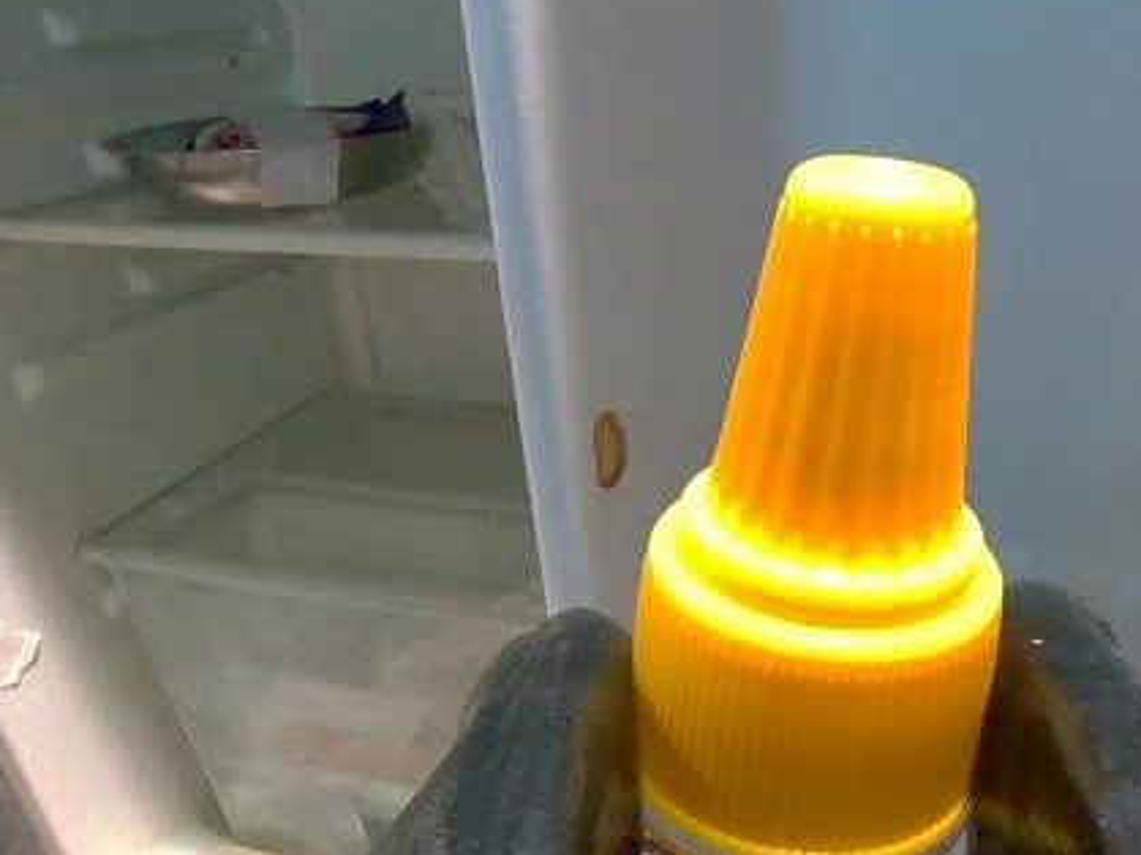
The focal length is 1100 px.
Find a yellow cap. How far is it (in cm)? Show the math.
Location: (818, 611)
Endpoints: (676, 501), (981, 540)
Apparent span = sqrt((981 - 676)^2 + (540 - 501)^2) = 307 px
Physical span ≈ 2.2 cm
Distance from the camera = focal length * physical span / apparent span = 1100 * 2.2 / 307 = 7.9 cm
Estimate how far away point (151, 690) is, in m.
0.677
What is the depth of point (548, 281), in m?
0.186
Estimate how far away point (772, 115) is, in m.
0.211
